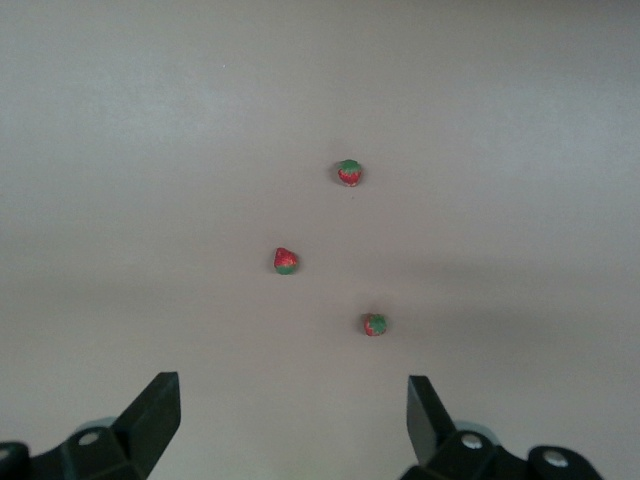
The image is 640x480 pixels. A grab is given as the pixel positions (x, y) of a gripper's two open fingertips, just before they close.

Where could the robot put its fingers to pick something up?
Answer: [[343, 190], [354, 152]]

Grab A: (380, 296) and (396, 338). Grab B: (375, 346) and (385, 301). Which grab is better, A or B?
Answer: B

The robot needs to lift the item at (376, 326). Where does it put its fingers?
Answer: [[357, 324], [391, 323]]

